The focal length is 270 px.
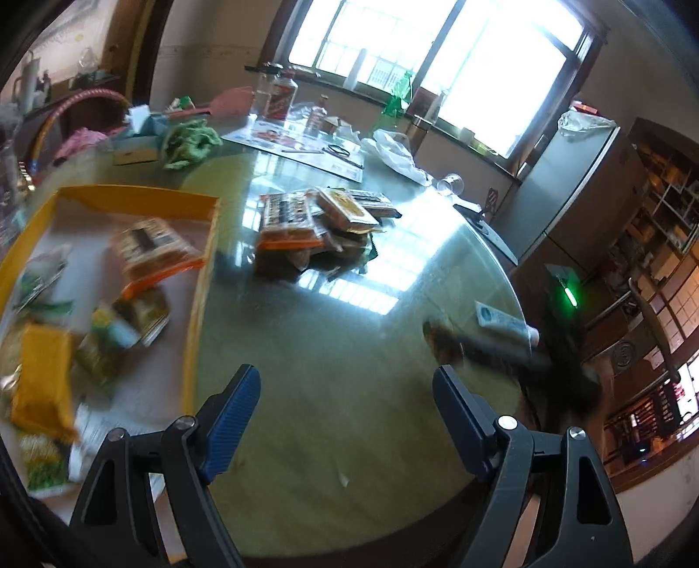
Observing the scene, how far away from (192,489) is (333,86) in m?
1.704

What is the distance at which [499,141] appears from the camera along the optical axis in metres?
1.376

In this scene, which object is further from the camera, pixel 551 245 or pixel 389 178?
pixel 551 245

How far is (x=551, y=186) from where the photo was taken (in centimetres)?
109.7

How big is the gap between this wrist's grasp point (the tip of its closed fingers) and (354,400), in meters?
0.128

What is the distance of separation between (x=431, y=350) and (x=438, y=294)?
11.1 cm

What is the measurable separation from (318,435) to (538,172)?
5.925ft

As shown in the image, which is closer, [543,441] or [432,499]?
[543,441]

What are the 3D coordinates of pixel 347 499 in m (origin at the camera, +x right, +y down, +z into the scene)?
(0.002, 0.168, 0.175)

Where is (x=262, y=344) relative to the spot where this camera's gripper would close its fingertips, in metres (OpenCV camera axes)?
(-0.078, 0.011, 0.111)

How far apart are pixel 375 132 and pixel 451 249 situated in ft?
1.442

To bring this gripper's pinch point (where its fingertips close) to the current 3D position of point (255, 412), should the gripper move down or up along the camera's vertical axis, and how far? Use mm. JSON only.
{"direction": "down", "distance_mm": 61}

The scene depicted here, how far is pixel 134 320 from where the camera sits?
14.2 centimetres

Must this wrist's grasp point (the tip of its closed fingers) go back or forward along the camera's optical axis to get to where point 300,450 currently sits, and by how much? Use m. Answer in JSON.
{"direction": "forward", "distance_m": 0.061}

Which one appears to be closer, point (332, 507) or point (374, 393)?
point (332, 507)

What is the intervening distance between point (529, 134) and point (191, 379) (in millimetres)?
2050

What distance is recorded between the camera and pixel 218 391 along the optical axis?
19.6cm

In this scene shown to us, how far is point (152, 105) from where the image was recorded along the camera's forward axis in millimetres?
1055

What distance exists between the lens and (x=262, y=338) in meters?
0.245

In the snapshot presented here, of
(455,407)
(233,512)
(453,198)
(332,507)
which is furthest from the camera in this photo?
(453,198)

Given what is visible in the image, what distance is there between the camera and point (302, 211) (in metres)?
0.289

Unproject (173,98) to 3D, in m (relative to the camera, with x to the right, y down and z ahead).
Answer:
(-1.134, -1.291, 1.129)

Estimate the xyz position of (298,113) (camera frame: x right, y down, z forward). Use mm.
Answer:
(-159, -600, 738)

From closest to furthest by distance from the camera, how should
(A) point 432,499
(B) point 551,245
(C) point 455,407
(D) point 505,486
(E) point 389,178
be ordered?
(D) point 505,486 < (C) point 455,407 < (A) point 432,499 < (E) point 389,178 < (B) point 551,245

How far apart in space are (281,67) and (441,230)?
65.6cm

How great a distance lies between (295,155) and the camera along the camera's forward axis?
1.619 ft

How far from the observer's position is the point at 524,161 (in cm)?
131.5
